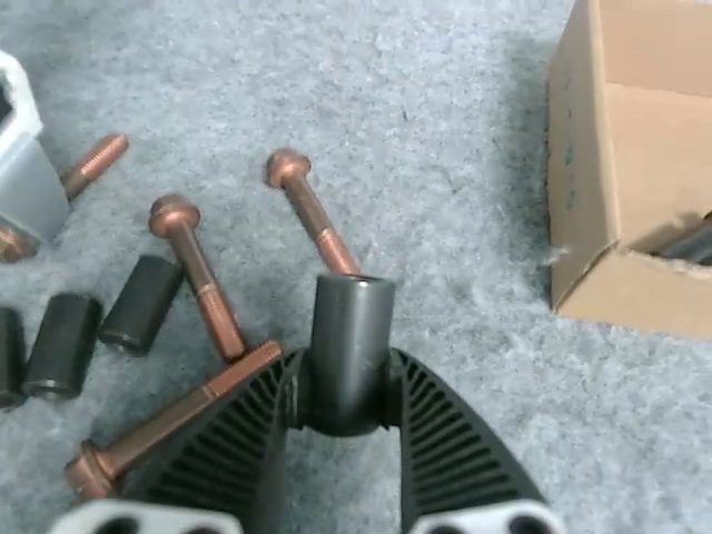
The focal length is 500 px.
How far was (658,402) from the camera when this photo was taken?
18.3 centimetres

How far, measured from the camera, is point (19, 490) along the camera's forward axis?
6.21 inches

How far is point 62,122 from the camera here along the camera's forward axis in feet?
0.789

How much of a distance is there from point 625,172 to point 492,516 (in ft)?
0.707

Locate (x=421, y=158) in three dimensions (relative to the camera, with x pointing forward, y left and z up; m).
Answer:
(0.241, -0.025, 0.053)

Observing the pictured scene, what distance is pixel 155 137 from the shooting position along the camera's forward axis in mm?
239

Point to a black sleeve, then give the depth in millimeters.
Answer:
(353, 323), 123 millimeters

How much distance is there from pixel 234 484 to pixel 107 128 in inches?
8.43

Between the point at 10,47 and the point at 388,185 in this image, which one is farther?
the point at 10,47

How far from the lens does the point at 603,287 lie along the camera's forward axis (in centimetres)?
17.8

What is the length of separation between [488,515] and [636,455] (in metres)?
0.129

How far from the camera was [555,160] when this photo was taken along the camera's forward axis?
9.05 inches

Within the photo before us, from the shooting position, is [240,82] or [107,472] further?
[240,82]

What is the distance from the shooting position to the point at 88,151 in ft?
0.736

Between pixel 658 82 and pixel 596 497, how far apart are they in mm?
220

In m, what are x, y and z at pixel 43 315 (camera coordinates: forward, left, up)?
(0.180, 0.116, -0.017)

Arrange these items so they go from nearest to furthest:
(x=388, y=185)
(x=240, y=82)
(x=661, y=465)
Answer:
(x=661, y=465) → (x=388, y=185) → (x=240, y=82)

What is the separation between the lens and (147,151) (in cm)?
23.3
